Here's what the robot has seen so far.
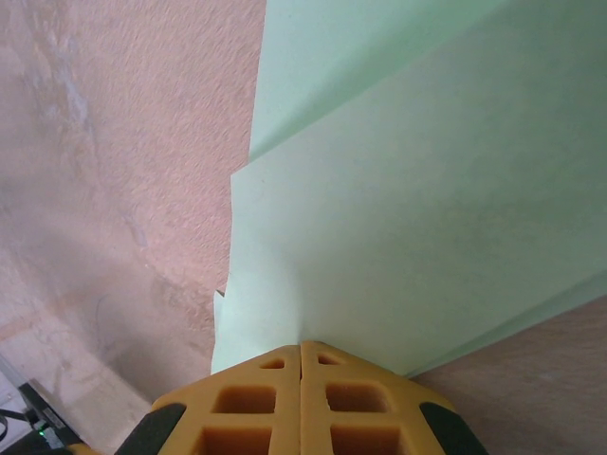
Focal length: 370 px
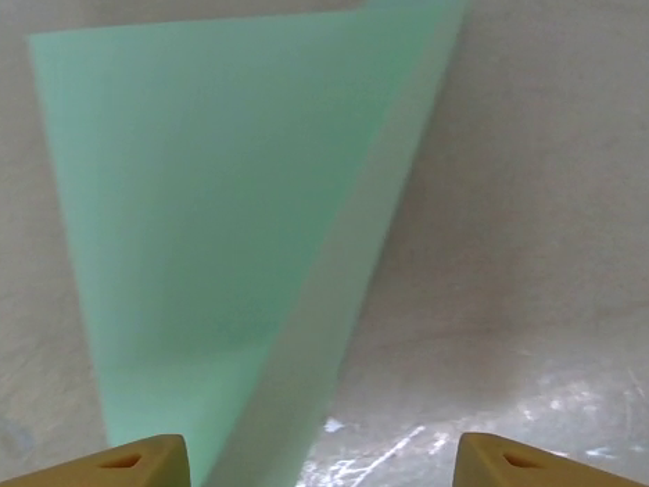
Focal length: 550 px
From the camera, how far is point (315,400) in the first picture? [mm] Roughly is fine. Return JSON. {"answer_mm": 65}
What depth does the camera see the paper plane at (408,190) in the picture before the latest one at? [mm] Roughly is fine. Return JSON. {"answer_mm": 61}
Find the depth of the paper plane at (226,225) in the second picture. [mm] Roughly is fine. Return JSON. {"answer_mm": 118}
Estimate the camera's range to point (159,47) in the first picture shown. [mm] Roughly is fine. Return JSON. {"answer_mm": 84}
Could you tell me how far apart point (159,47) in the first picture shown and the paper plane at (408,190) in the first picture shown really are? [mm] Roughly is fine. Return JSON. {"answer_mm": 64}
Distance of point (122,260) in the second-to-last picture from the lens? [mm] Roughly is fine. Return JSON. {"answer_mm": 140}
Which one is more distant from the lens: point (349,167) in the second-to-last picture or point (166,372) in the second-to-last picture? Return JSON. {"answer": "point (166,372) in the second-to-last picture"}
